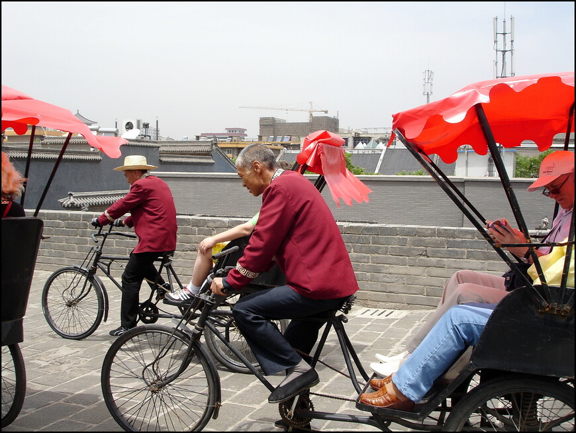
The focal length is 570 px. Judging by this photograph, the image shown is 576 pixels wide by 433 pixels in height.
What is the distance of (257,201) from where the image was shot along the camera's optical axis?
26.2 m

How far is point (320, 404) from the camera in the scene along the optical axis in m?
4.48

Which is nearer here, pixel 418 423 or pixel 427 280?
pixel 418 423

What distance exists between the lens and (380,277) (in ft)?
26.0

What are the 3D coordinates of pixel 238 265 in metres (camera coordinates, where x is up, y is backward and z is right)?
(-0.31, -3.55, -0.31)

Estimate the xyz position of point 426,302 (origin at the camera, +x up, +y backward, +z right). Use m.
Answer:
(-1.17, -7.69, 1.88)

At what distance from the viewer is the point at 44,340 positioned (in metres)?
6.39

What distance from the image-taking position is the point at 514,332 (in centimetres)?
297

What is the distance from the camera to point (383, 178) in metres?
24.5

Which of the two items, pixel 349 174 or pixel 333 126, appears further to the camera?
pixel 333 126

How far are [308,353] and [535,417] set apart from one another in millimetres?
1519

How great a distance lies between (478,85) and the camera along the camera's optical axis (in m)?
3.35

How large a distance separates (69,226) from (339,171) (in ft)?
20.9

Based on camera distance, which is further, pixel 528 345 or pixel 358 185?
pixel 358 185

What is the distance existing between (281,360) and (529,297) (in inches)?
59.0

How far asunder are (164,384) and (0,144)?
1898 mm

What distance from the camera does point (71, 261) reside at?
10.2 metres

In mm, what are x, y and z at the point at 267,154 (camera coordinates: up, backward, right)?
(430, -3941, -140)

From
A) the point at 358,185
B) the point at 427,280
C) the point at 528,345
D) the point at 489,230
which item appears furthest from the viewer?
the point at 427,280

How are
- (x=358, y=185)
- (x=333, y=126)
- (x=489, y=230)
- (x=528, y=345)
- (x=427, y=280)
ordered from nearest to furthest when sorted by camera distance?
(x=528, y=345) < (x=489, y=230) < (x=358, y=185) < (x=427, y=280) < (x=333, y=126)

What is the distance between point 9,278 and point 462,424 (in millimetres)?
2896

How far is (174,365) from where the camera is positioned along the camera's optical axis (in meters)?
3.81

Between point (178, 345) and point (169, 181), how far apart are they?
2568cm
